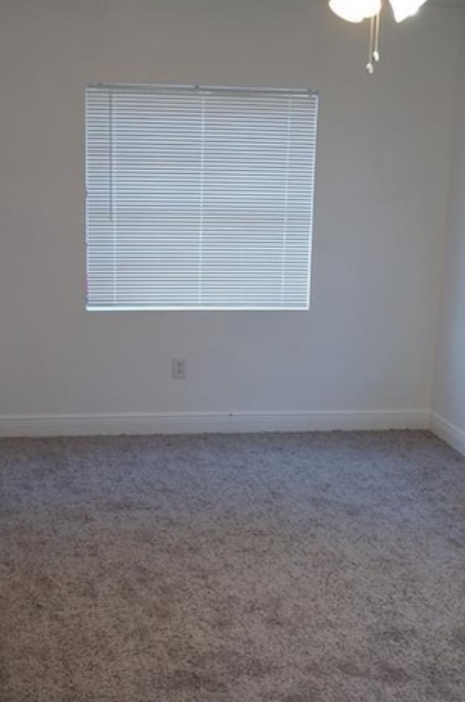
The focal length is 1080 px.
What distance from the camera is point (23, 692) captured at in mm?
3415

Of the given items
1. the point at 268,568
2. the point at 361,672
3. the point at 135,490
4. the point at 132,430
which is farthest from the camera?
the point at 132,430

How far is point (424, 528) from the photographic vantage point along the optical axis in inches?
197

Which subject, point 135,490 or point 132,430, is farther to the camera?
point 132,430

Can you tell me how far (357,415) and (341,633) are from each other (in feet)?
9.21

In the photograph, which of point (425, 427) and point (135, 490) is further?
point (425, 427)

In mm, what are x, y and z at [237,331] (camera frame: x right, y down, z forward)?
(32, -110, 6402)

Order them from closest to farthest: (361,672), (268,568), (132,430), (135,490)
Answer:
(361,672) < (268,568) < (135,490) < (132,430)

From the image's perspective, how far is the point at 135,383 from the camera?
20.8 feet

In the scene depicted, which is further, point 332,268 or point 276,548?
point 332,268

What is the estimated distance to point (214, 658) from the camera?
12.1ft

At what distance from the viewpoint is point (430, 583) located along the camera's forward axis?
4378mm

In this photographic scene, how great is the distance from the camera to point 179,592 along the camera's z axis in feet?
13.8

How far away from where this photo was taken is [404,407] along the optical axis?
6.68m

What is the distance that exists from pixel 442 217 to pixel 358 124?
2.44 feet

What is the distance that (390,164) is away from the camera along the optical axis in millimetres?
6395

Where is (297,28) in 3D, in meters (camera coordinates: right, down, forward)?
(0.36, -1.74, 6.16)

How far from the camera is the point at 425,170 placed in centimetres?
644

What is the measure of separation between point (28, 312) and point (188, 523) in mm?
1803

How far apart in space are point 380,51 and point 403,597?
3.29 meters

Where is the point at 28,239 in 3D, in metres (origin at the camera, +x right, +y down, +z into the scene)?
(-1.12, -0.60, 6.07)

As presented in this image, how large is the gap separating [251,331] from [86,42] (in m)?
1.79

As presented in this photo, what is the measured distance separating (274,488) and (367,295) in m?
1.55
